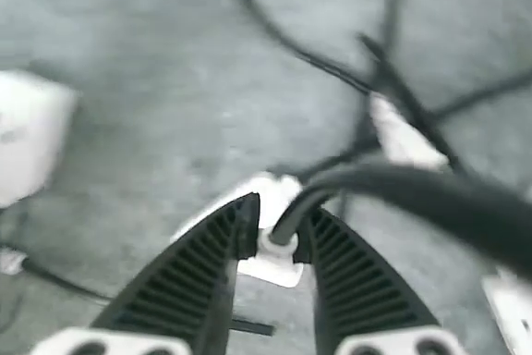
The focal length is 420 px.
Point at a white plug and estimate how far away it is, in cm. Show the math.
Position in the image: (38, 106)
Opposite edges: (38, 77), (38, 189)
Span in pixels = 189 - 77 = 112 px
True span: about 5.3 cm
Depth = focal length * true span / span in pixels = 420 * 5.3 / 112 = 19.9 cm
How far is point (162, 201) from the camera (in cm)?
20.0
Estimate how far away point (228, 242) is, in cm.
10.6
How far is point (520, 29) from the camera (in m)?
0.182
